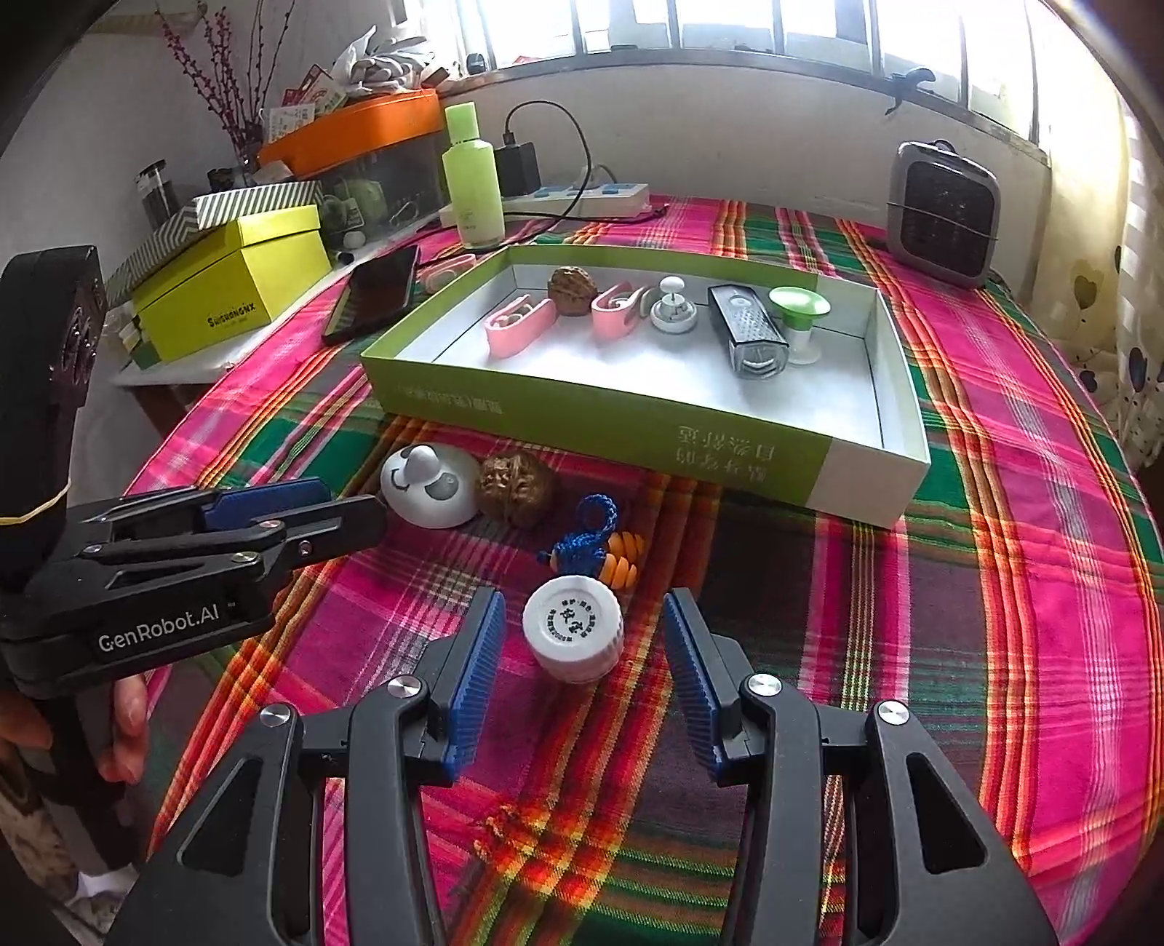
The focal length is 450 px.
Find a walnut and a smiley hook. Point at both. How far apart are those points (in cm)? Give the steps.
Walnut: at (519, 486), depth ≈ 14.5 cm
Smiley hook: at (431, 482), depth ≈ 15.3 cm
Gap across the image ≈ 3.3 cm
Depth gap = 15.3 − 14.5 = 0.8 cm
Total distance = √(gap across the image² + depth gap²) = √(3.3² + 0.8²) = 3.4 cm
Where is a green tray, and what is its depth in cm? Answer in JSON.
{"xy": [604, 429], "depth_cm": 16.1}
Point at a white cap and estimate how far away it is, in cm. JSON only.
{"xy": [572, 628], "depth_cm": 11.3}
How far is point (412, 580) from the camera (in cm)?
15.0
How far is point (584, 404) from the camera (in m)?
0.155
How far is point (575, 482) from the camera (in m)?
0.171
